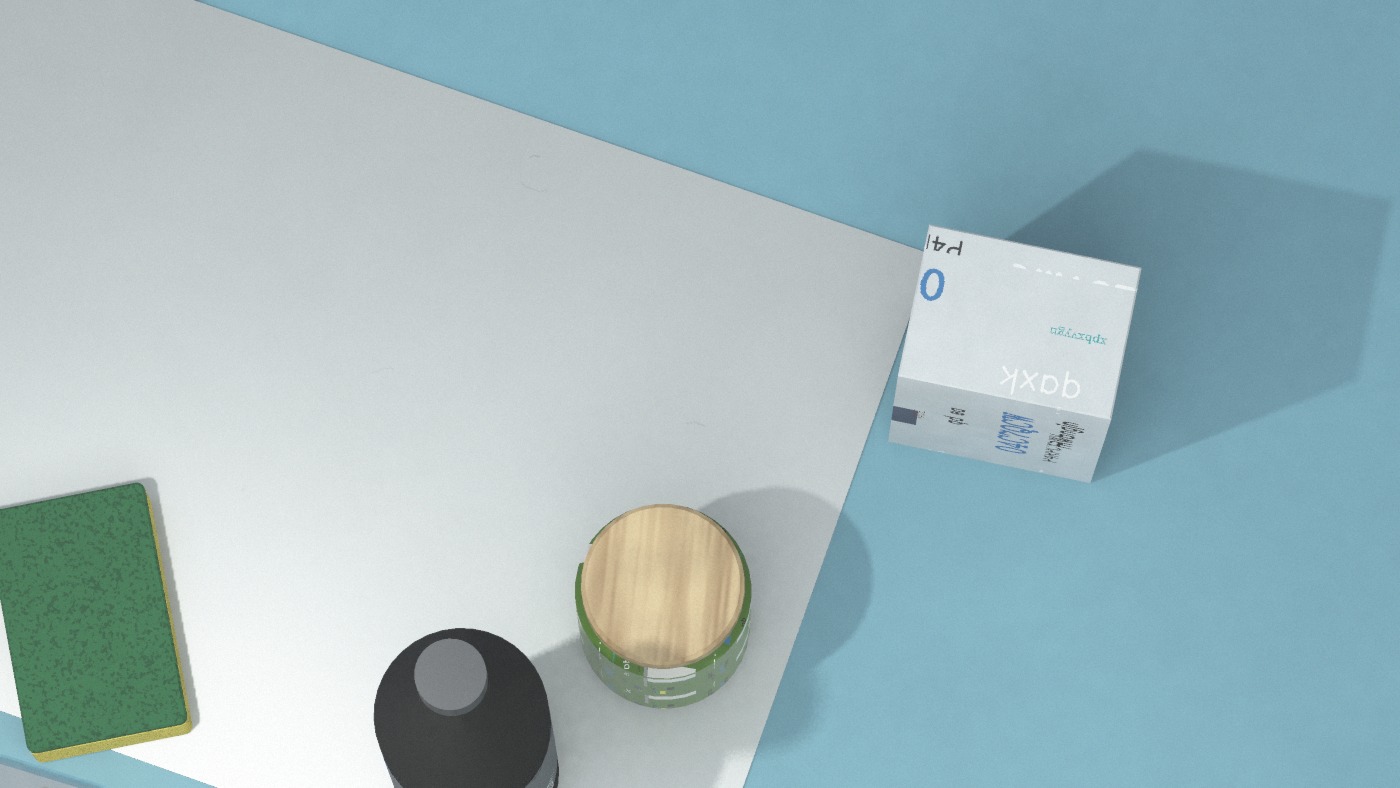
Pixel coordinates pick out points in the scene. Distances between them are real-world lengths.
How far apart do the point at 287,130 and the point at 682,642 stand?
0.344 meters

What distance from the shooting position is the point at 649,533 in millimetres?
2781

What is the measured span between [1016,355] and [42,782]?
1000mm

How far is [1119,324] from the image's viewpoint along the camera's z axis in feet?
9.065

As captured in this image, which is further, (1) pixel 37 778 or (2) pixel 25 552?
(1) pixel 37 778

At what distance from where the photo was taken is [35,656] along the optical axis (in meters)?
2.853

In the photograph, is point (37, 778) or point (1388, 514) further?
point (37, 778)

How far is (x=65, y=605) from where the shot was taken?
285.7 cm

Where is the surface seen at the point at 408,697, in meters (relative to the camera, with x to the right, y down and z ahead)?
(-0.124, 0.129, 2.659)

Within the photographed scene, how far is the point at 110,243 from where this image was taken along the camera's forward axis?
2.929 metres

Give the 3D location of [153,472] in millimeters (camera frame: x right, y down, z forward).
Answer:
(-255, 37, 2907)

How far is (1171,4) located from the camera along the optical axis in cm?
295.2

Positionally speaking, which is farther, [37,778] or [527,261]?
[37,778]

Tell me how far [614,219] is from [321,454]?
177 millimetres

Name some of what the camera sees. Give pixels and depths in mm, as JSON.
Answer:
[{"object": "jar", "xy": [663, 605], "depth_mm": 2774}, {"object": "box", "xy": [1013, 353], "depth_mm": 2760}]

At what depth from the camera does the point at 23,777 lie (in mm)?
3582

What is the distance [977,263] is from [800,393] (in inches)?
6.86

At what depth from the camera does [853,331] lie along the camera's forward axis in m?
2.920
